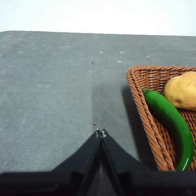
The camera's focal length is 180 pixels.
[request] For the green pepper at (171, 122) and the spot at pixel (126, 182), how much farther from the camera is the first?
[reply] That's about 20.4 cm.
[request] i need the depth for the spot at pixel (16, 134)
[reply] Looks like 27.9 cm.
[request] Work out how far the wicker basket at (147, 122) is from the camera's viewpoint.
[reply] Roughly 21.8 cm from the viewpoint.
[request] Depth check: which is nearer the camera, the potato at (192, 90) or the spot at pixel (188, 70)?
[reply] The nearer one is the potato at (192, 90).
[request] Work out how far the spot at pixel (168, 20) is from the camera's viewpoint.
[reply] Approximately 72.4 cm.
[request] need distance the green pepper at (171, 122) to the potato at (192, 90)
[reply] I get 6.7 cm.
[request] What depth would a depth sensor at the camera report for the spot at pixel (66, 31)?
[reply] That's 72.9 cm.
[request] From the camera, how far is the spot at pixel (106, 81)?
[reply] Looks like 42.4 cm.
